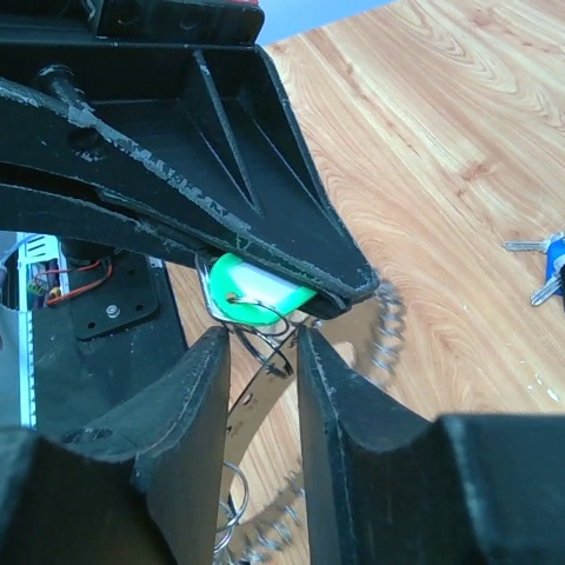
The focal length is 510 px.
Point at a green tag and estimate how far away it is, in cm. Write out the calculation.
Location: (239, 281)
Edges: (210, 277), (289, 312)
Apparent size = √((289 - 210)² + (312 - 277)²) = 86 px
True size ≈ 2.2 cm
Depth = focal length · true size / apparent size = 510 · 2.2 / 86 = 13.0 cm
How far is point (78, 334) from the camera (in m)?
0.40
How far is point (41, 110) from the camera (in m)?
0.10
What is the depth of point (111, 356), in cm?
38.6
